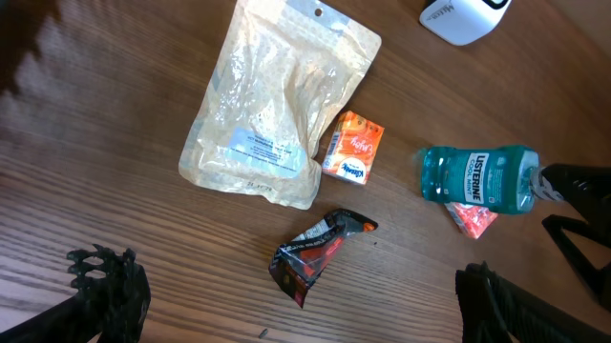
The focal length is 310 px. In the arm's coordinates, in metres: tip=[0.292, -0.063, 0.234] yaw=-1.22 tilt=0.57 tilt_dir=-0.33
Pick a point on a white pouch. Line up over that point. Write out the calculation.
White pouch: at (298, 51)
Spot straight below the gripper: (216, 196)
Error right in the image ≈ 0.077 m
Error up in the image ≈ 0.153 m
Image right, in the arm's axes = (cos(yaw), sin(yaw)) = (cos(-1.22), sin(-1.22)) = (0.344, -0.939)
Image up, in the arm's axes = (-sin(yaw), cos(yaw)) = (0.939, 0.344)
Move = error right × image right + error up × image up = 0.077 × (0.344, -0.939) + 0.153 × (0.939, 0.344) = (0.170, -0.020) m
Target = tip + move = (0.292, -0.063) + (0.170, -0.020) = (0.462, -0.083) m
Distance to move = √(0.170² + (-0.020)²) = 0.171 m
Lined up before moving (within 0.02 m)? 0.171 ≥ 0.02, so no
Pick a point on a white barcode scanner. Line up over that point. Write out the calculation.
White barcode scanner: at (461, 19)
Spot straight below the gripper: (216, 196)
Error right in the image ≈ 0.291 m
Error up in the image ≈ 0.221 m
Image right, in the arm's axes = (cos(yaw), sin(yaw)) = (cos(-1.22), sin(-1.22)) = (0.344, -0.939)
Image up, in the arm's axes = (-sin(yaw), cos(yaw)) = (0.939, 0.344)
Move = error right × image right + error up × image up = 0.291 × (0.344, -0.939) + 0.221 × (0.939, 0.344) = (0.308, -0.197) m
Target = tip + move = (0.292, -0.063) + (0.308, -0.197) = (0.600, -0.260) m
Distance to move = √(0.308² + (-0.197)²) = 0.366 m
Lined up before moving (within 0.02 m)? 0.366 ≥ 0.02, so no
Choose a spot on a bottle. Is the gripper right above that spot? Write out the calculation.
Bottle: at (480, 176)
Spot straight below the gripper: (216, 196)
Error right in the image ≈ 0.276 m
Error up in the image ≈ 0.025 m
Image right, in the arm's axes = (cos(yaw), sin(yaw)) = (cos(-1.22), sin(-1.22)) = (0.344, -0.939)
Image up, in the arm's axes = (-sin(yaw), cos(yaw)) = (0.939, 0.344)
Move = error right × image right + error up × image up = 0.276 × (0.344, -0.939) + 0.025 × (0.939, 0.344) = (0.118, -0.251) m
Target = tip + move = (0.292, -0.063) + (0.118, -0.251) = (0.410, -0.314) m
Distance to move = √(0.118² + (-0.251)²) = 0.277 m
Lined up (within 0.02 m)? 0.277 ≥ 0.02, so no
